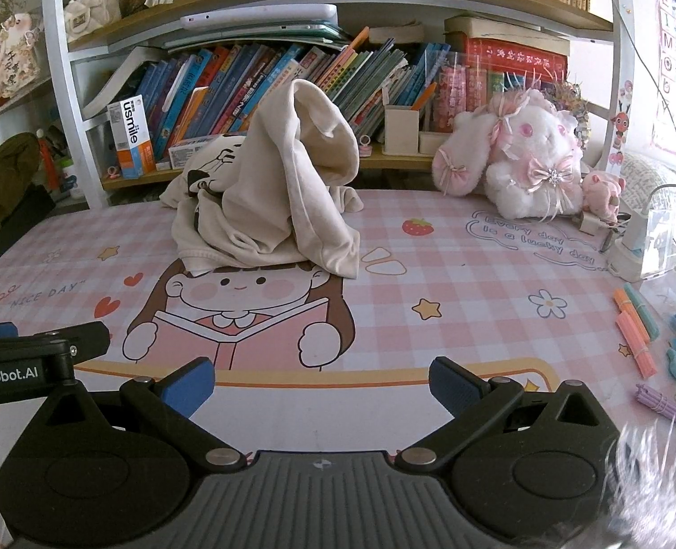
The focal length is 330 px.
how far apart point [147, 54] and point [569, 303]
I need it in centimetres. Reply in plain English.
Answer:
A straight line from point [147, 54] to point [569, 303] would be 69.8 cm long.
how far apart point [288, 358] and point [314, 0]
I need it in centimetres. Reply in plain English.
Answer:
A straight line from point [288, 358] to point [314, 0] would be 51.6 cm long.
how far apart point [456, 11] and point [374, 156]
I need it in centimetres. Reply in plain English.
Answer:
A straight line from point [456, 11] to point [374, 156] would be 32.9 cm long.
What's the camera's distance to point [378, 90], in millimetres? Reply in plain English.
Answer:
The range from the camera to point [378, 90] is 461 mm.
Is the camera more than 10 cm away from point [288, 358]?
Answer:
yes
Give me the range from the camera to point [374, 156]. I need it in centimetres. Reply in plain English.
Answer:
From the lens, point [374, 156] is about 47.4 cm away.
